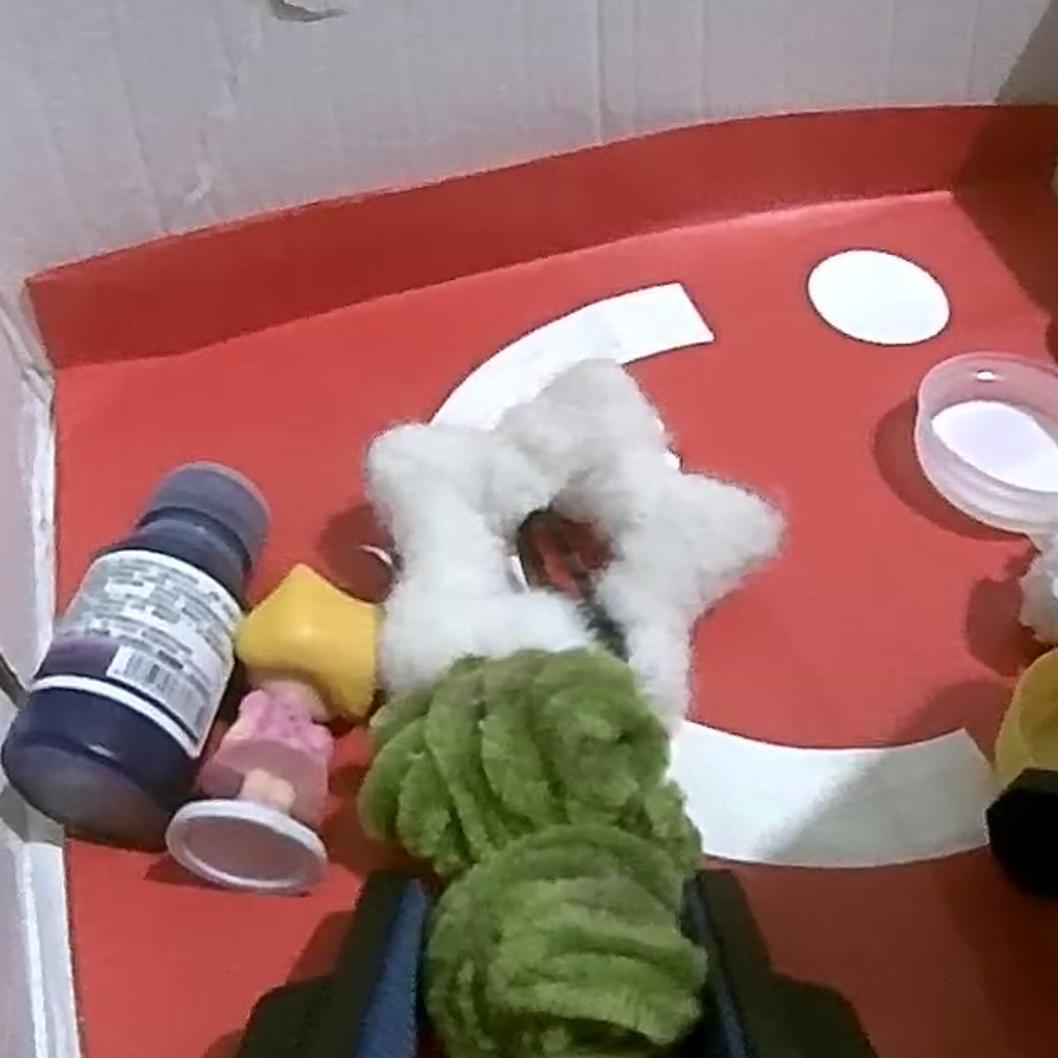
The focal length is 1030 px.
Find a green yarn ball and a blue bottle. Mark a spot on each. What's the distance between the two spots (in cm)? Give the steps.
Green yarn ball: pixel (515, 745), depth ≈ 11.7 cm
Blue bottle: pixel (124, 698), depth ≈ 12.4 cm
Gap in the image plane ≈ 5.1 cm
Depth gap = 12.4 - 11.7 = 0.7 cm
Total distance = √(gap in the image plane² + depth gap²) = √(5.1² + 0.7²) = 5.1 cm
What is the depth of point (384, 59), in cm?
17.7
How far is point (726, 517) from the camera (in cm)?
15.4
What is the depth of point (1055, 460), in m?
0.181
